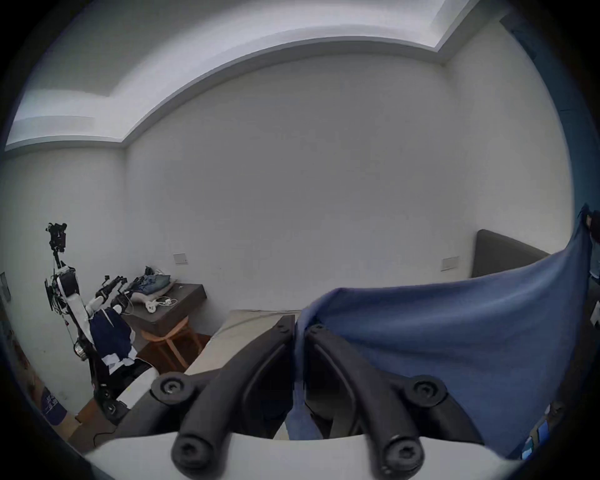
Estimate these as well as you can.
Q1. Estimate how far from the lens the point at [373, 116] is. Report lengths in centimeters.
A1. From where the picture was taken, the point at [373, 116] is about 87.9 cm away.

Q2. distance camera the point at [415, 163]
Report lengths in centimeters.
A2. From where the picture was taken, the point at [415, 163] is about 90.7 cm away.

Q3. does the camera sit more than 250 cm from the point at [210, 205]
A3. No.

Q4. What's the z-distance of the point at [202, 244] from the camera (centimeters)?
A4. From where the picture was taken, the point at [202, 244] is about 130.2 cm away.

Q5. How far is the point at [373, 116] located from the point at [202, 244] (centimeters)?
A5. Straight-line distance, the point at [373, 116] to the point at [202, 244]: 155.1 cm.

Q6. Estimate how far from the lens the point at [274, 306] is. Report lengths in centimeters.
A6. The distance from the camera to the point at [274, 306] is 132.4 cm.

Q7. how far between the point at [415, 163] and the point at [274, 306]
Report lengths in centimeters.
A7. The segment joining the point at [415, 163] and the point at [274, 306] has a length of 143.8 cm.

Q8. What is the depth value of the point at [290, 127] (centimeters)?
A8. The estimated depth of the point at [290, 127] from the camera is 98.4 cm.

